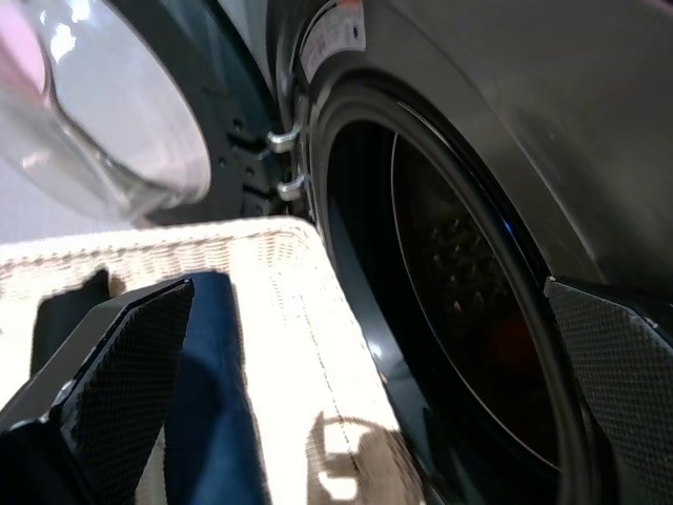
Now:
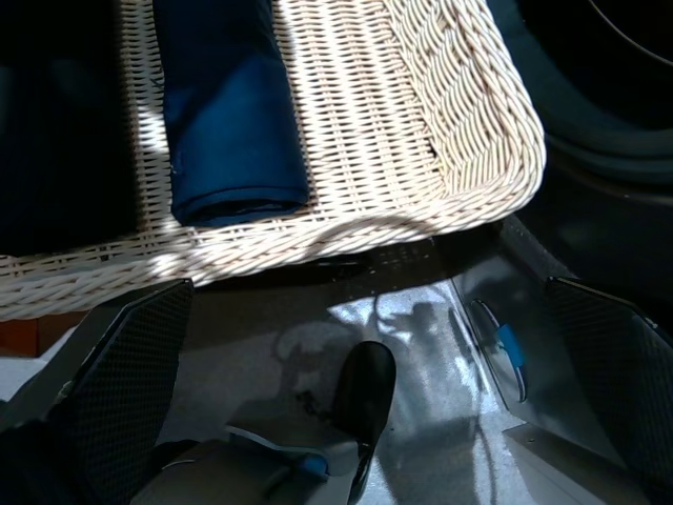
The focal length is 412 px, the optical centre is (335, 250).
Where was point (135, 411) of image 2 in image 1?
on the gripper
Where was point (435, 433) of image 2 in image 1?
out of view
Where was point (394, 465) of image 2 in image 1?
out of view
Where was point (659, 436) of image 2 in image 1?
on the gripper
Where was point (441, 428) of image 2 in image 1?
out of view
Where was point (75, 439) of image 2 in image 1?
on the gripper
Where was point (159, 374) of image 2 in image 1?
on the gripper
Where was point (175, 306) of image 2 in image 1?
on the gripper
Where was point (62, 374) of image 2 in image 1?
on the gripper
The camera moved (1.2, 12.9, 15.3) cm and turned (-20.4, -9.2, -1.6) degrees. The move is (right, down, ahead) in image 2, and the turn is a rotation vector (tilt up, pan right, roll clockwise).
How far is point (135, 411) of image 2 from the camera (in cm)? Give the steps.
Same point in image 1: it moves with the camera, so can't triangulate
Estimated depth ≈ 7.9 cm
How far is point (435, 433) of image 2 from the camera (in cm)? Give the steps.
Same point in image 1: out of view, so can't triangulate
Estimated depth ≈ 47.3 cm
